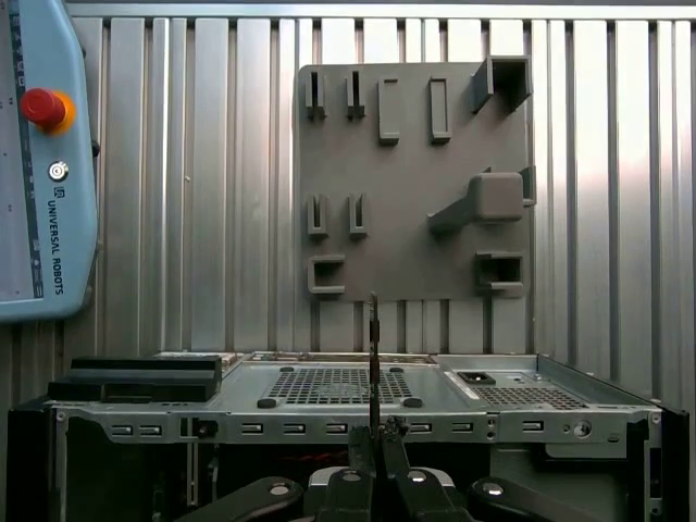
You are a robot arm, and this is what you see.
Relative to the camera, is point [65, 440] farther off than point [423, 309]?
no

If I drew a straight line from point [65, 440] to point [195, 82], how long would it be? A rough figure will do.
0.32 metres

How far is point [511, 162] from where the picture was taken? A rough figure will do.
0.39 metres

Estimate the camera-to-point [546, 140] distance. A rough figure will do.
0.40 metres

